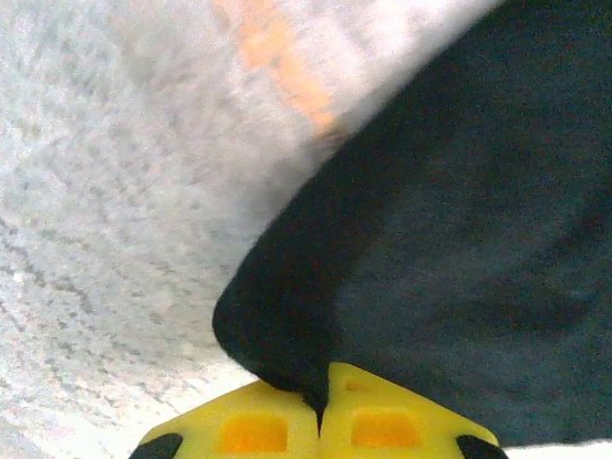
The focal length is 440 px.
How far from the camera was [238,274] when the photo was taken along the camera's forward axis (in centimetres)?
9.3

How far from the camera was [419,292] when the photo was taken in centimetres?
10.5

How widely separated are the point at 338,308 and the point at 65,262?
56 millimetres

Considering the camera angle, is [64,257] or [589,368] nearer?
[64,257]

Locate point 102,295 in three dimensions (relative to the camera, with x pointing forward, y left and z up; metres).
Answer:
(0.086, 0.040, -0.013)

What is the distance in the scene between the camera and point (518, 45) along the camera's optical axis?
0.303 feet

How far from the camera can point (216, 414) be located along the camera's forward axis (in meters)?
0.070

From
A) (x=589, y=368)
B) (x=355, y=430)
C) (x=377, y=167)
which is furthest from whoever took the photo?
(x=589, y=368)

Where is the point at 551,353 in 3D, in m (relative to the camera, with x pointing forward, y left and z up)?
(0.127, -0.073, -0.037)

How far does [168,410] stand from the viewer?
100 millimetres

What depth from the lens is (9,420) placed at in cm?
8.9

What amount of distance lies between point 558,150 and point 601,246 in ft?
0.114

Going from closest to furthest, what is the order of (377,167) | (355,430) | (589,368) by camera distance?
(355,430) < (377,167) < (589,368)

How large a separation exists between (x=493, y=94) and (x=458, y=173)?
0.019 meters

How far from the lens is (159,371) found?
96 mm

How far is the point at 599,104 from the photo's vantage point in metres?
0.103

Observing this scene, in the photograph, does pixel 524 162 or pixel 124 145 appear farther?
pixel 524 162

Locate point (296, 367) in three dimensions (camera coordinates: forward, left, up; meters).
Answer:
(0.080, 0.002, -0.025)

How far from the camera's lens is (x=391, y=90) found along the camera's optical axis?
0.301 ft

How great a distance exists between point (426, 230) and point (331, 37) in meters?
0.046

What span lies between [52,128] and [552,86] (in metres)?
0.104

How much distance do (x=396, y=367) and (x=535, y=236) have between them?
49mm

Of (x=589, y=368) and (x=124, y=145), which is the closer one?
(x=124, y=145)
